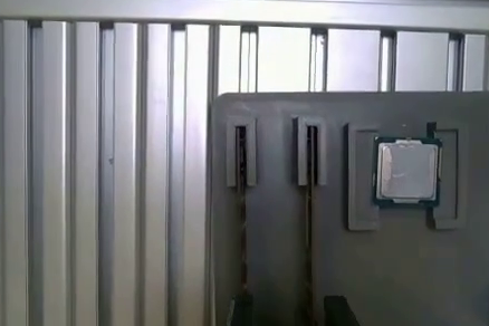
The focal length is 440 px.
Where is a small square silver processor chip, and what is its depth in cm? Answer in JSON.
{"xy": [408, 162], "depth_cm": 23.1}
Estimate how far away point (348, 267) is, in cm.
24.6
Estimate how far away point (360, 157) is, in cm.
23.4
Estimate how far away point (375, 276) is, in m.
0.247
